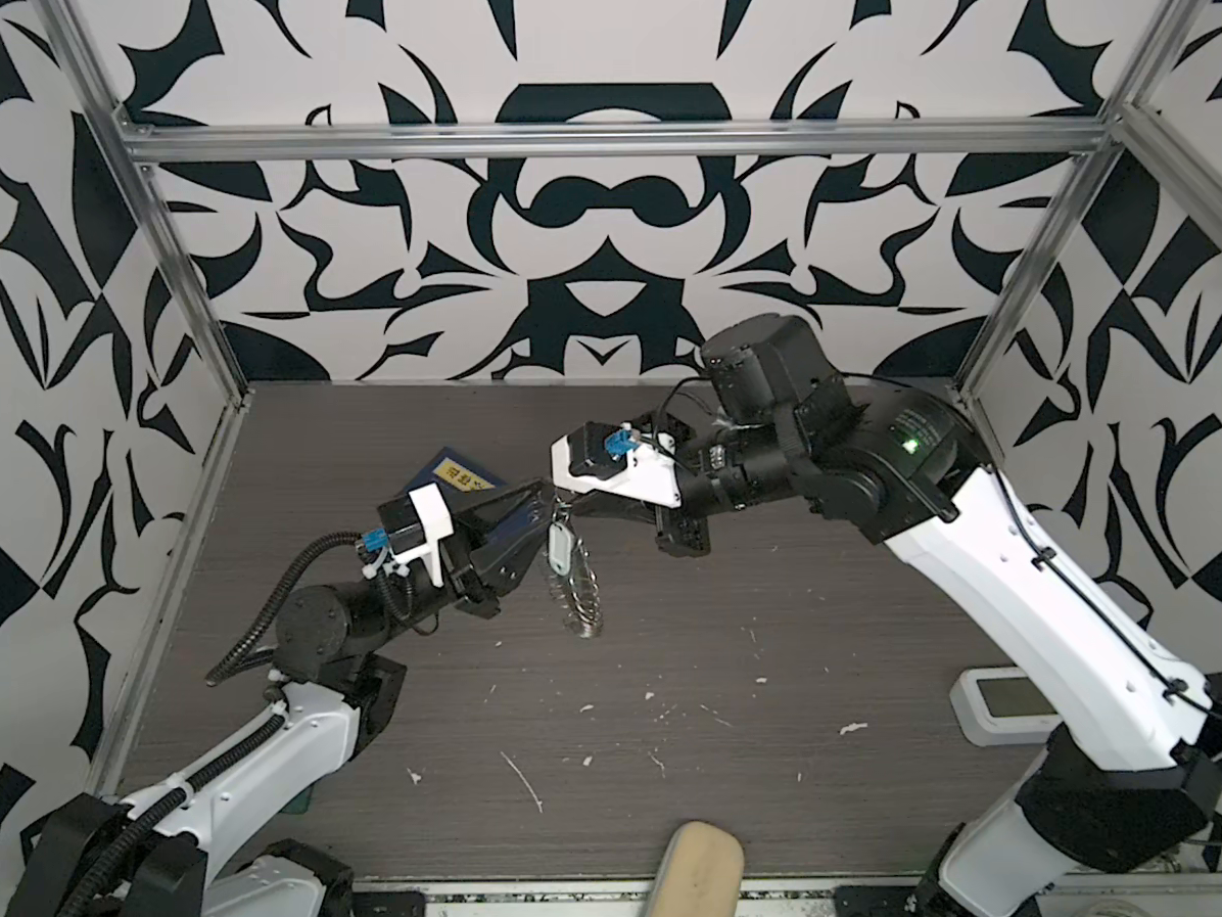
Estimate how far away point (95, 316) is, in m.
0.914
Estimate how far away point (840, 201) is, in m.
1.038
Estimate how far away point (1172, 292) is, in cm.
85.9
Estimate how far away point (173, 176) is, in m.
0.998
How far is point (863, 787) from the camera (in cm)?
84.9
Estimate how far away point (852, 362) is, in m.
1.251
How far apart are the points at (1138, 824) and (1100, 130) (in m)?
0.848
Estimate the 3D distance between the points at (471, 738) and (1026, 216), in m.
0.985
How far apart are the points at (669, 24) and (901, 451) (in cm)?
64.4
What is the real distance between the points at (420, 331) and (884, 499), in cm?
88.7
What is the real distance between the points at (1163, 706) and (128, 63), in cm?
111.8
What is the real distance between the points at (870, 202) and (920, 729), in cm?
67.0
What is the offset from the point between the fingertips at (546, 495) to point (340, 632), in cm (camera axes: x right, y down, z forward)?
-14.4, 9.4, -8.0
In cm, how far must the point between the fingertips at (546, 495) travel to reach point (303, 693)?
24.2
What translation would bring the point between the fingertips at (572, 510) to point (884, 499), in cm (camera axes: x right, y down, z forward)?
17.5, -1.7, -18.2
